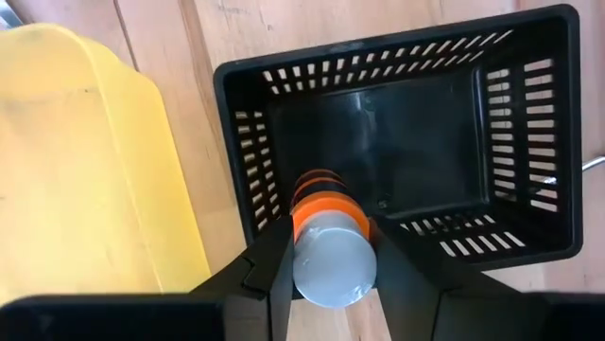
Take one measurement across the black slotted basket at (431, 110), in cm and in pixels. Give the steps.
True span ≈ 15.3 cm
Edges: (236, 187), (580, 128)
Span in the image = √((580 − 236)² + (187 − 128)²) = 349 px
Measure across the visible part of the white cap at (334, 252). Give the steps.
True span ≈ 3.0 cm
Edges: (334, 210), (334, 307)
Span in the image = 307 − 210 = 97 px
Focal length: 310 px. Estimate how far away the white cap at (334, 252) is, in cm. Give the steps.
Depth = focal length × true span ÷ span in the image = 310 × 3.0 ÷ 97 = 9.6 cm
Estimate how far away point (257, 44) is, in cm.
17.8
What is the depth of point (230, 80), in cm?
13.1
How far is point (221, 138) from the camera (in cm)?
18.8
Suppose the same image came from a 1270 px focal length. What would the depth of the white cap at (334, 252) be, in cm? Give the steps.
Depth = focal length × true span ÷ span in the image = 1270 × 3.0 ÷ 97 = 39.3 cm
